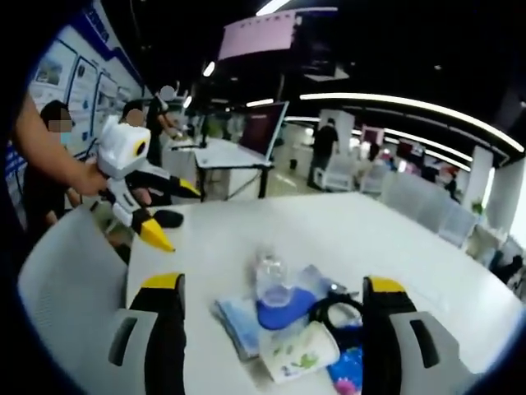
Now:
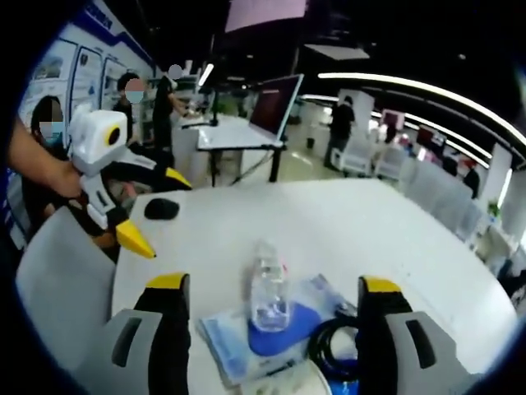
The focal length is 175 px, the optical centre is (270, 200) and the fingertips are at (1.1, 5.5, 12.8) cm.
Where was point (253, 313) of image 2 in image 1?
[260, 295]
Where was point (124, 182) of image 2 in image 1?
[142, 188]
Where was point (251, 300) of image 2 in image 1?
[256, 286]
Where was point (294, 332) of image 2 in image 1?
[296, 309]
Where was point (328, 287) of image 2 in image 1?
[319, 274]
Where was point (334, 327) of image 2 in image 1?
[328, 302]
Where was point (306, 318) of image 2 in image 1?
[304, 298]
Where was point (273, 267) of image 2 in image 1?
[274, 255]
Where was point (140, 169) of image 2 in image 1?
[158, 179]
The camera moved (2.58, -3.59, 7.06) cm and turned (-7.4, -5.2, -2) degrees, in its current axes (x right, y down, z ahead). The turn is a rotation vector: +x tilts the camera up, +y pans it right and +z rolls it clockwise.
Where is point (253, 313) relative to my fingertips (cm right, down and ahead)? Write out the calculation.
In image 1: (260, 295)
Lens distortion: too large to triangulate
Depth ≈ 20.1 cm
Right of the camera ≈ -2.3 cm
Down from the camera ≈ 15.3 cm
Offset = (right, down, depth) - fingertips = (-2.3, 15.3, 20.1) - (1.1, 5.5, 12.8) = (-3.4, 9.8, 7.3) cm
Between the fingers? no
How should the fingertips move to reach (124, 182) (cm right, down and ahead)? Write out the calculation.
In image 1: (142, 188)
Lens distortion: too large to triangulate
Depth ≈ 18.3 cm
Right of the camera ≈ -20.9 cm
Down from the camera ≈ -2.6 cm
Offset = (right, down, depth) - fingertips = (-20.9, -2.6, 18.3) - (1.1, 5.5, 12.8) = (-22.0, -8.1, 5.5) cm
Between the fingers? no
